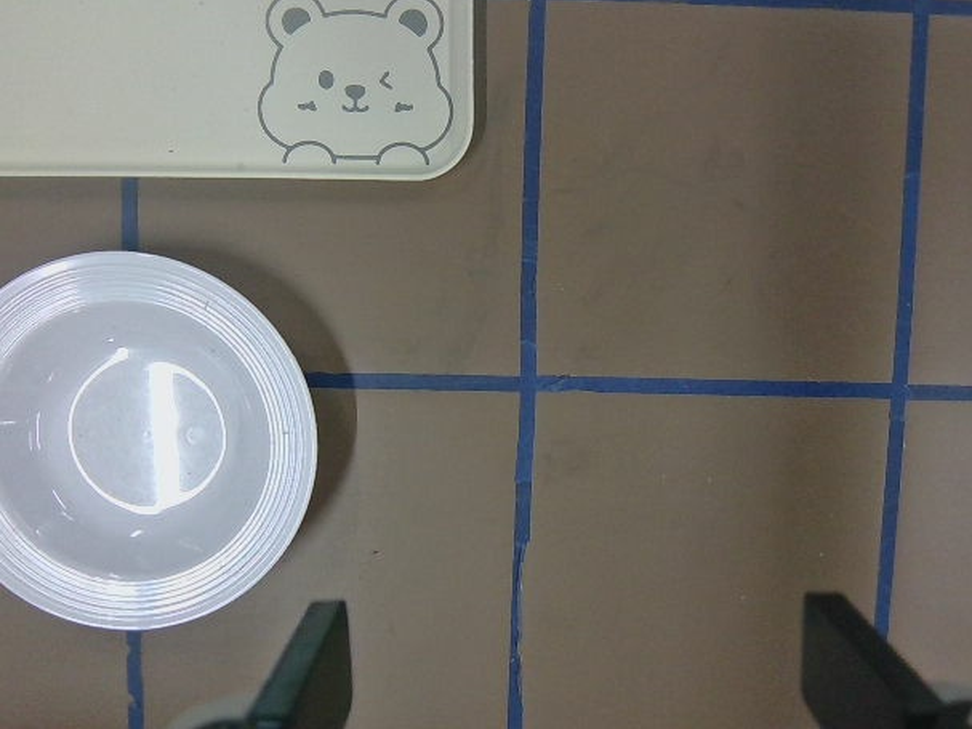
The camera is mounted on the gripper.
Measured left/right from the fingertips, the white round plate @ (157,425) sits 23 centimetres to the left.
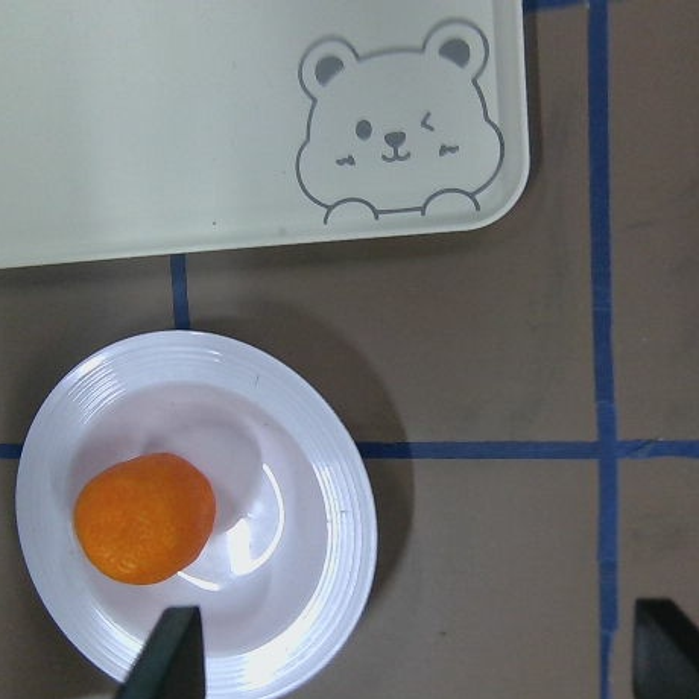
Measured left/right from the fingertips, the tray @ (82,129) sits 18 centimetres to the left.
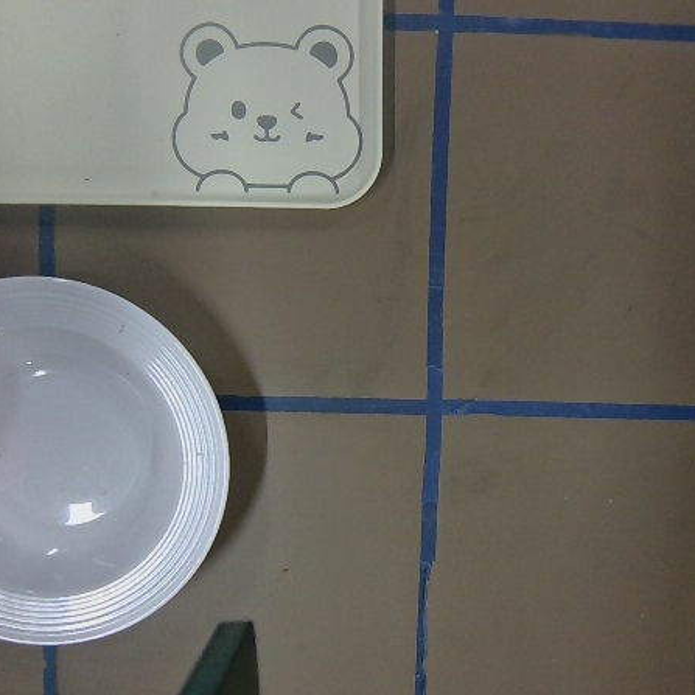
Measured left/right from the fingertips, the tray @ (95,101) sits 21 centimetres to the left.
